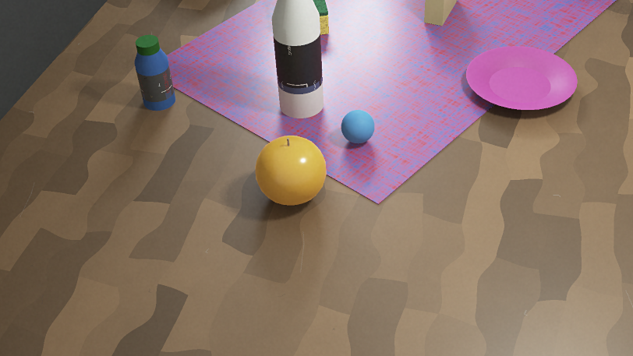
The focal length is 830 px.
How far off is the point at [482, 79] from whoever took this picture in centimeters? Just the number.
=> 113.7
Tell me the distance between the bottle at [153, 74] and the plate at [521, 78]. (Unit: centimeters) Just the number.
=> 50.0
Of the ball at [358, 126] and the point at [512, 33], which lies nearer to the camera?
=> ball at [358, 126]
In this image, is the point at [548, 71] over 250 cm away from the camera?
=> no
How far away does the bottle at [153, 74] sit from the point where this was shot in centimeters? Just the number.
=> 109.5
